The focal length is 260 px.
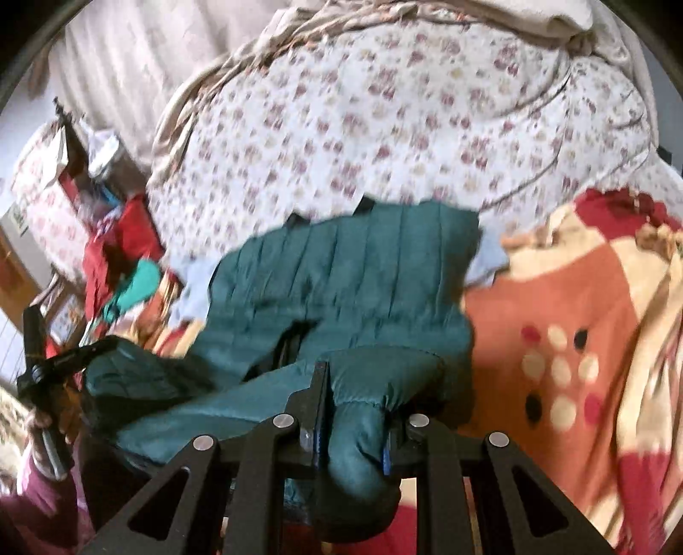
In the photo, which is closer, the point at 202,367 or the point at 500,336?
the point at 500,336

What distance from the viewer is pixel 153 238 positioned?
779mm

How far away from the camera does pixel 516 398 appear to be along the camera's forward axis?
210 mm

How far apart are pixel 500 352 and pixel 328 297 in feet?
0.72

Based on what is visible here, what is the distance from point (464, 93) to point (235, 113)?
52.5cm

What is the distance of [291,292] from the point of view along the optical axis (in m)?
0.35

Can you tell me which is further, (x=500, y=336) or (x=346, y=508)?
(x=500, y=336)

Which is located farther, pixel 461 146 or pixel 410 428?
pixel 461 146

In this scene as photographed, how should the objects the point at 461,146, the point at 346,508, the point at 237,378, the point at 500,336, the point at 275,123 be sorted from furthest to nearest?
the point at 275,123, the point at 461,146, the point at 237,378, the point at 500,336, the point at 346,508

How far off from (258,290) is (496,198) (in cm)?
41.9

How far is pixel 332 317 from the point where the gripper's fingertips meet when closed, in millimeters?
214

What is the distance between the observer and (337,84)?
0.40m

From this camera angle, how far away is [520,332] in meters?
0.27

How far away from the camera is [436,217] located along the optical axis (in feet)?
1.05

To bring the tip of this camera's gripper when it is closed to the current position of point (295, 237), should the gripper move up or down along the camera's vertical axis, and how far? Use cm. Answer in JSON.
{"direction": "up", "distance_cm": 14.2}

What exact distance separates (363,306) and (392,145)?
1.106ft

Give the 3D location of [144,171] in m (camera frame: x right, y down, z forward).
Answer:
(-0.903, -0.593, 0.828)

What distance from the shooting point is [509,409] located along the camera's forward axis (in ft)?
0.67

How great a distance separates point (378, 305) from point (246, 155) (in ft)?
1.68

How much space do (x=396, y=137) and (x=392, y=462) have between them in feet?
1.70

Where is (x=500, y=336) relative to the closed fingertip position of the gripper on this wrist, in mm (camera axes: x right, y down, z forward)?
(187, 4, 146)

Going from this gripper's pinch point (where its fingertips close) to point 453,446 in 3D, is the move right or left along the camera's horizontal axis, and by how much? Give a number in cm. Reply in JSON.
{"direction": "right", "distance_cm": 3.1}

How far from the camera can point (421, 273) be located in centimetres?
29.6

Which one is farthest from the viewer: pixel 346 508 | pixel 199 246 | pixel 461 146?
pixel 199 246

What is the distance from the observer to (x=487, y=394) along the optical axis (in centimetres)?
22.6

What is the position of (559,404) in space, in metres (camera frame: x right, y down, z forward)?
(0.222, 0.105, 0.188)

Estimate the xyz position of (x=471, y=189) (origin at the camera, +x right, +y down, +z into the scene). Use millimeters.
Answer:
(221, -195, 388)
